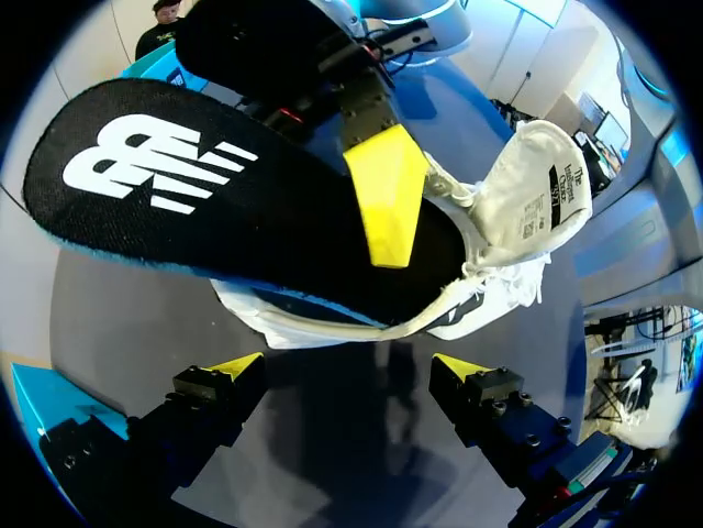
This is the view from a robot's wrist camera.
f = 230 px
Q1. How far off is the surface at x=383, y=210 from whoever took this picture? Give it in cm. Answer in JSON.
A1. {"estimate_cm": 6.6}

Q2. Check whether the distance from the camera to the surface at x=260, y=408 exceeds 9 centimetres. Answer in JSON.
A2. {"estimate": true}

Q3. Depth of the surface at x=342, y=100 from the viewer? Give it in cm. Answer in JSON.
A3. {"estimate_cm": 7.3}

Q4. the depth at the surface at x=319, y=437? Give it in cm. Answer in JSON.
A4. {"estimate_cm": 16.3}

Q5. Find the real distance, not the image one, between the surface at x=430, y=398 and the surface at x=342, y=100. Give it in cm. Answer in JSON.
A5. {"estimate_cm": 22.5}

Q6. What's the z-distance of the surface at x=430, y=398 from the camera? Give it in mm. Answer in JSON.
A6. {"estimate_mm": 179}

